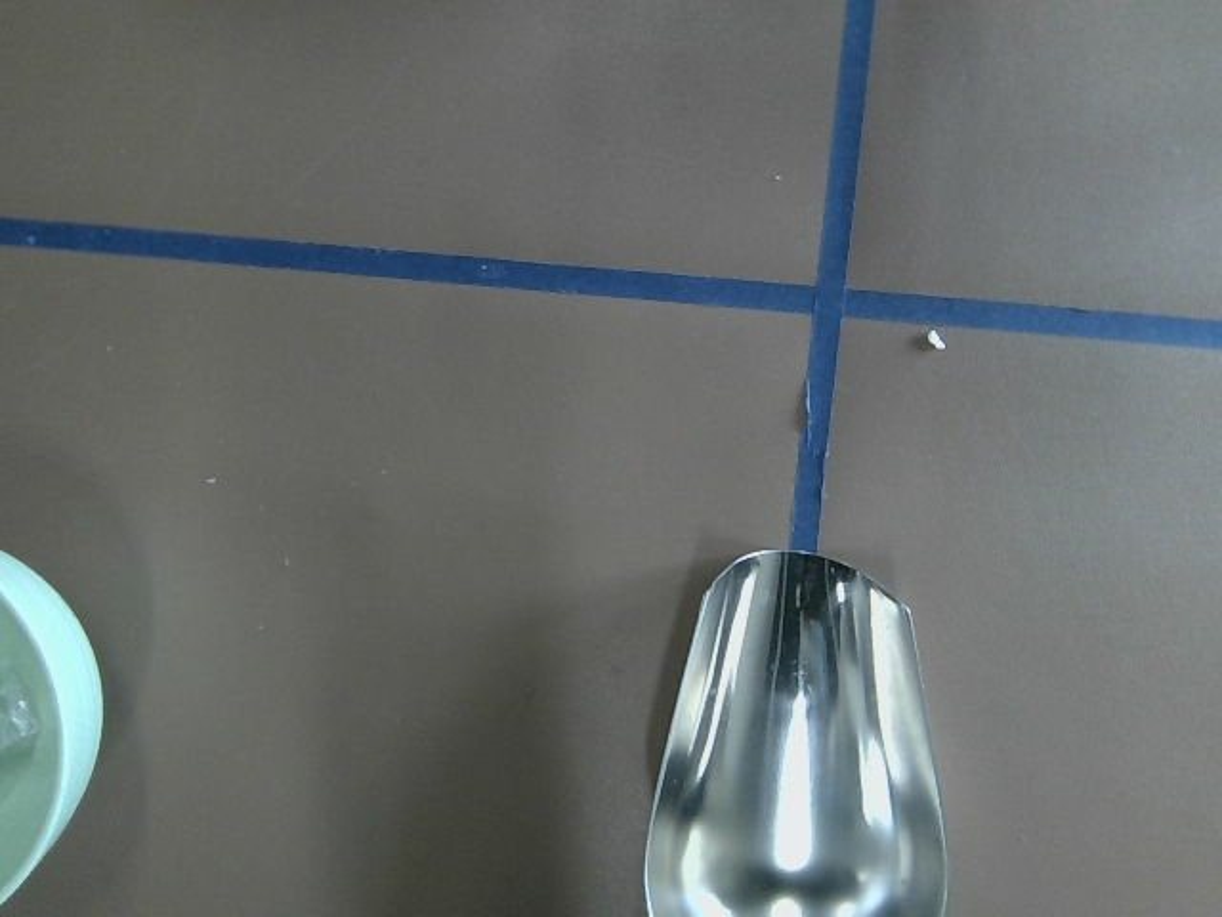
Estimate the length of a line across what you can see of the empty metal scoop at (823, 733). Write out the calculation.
Physical size ≈ 9.0 cm
Edge pixels: (669, 733), (928, 733)
Size in the image = 928 − 669 = 259 px
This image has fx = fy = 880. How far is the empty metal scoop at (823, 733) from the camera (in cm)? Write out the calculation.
Depth = focal length × physical size ÷ size in the image = 880 × 9.0 ÷ 259 = 30.6 cm
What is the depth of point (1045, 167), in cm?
31.3
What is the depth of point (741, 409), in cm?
31.7
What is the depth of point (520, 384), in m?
0.319
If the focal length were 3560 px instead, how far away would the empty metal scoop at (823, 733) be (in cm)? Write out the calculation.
Depth = focal length × physical size ÷ size in the image = 3560 × 9.0 ÷ 259 = 123.7 cm
